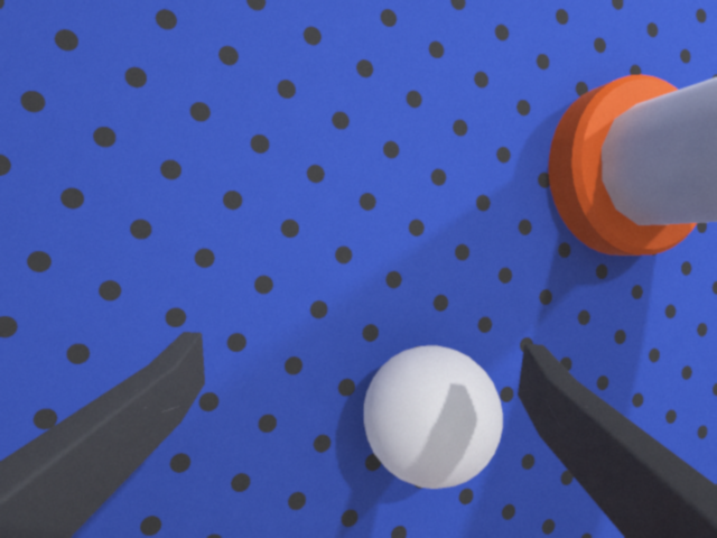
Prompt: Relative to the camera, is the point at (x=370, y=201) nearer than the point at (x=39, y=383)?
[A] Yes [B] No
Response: B

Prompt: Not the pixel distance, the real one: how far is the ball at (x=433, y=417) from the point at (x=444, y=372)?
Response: 18 mm

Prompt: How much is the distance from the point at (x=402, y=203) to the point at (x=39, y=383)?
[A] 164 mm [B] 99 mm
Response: A

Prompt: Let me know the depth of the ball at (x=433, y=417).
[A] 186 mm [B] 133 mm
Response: A

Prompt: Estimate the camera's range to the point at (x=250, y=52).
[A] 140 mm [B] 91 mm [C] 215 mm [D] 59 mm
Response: C

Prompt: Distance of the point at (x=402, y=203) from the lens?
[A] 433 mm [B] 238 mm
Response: B

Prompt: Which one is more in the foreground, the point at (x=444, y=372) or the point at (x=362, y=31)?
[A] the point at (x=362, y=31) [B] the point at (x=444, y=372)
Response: B

